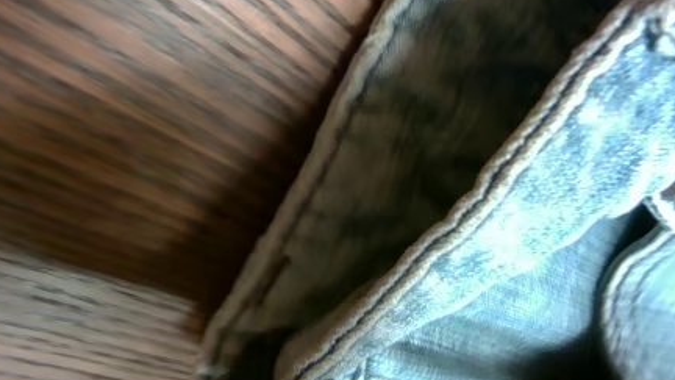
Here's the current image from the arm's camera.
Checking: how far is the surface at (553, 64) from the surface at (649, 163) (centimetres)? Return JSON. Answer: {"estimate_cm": 3.7}
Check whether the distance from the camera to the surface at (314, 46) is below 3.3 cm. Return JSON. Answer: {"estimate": false}
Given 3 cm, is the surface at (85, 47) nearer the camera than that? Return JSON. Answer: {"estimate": false}
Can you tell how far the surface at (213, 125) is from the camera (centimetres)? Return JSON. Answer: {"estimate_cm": 7.6}
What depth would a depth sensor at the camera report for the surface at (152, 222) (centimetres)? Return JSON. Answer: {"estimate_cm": 8.0}
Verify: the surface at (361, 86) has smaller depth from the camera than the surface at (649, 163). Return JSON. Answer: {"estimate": true}
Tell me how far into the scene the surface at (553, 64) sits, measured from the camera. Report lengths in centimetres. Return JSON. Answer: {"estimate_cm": 9.5}
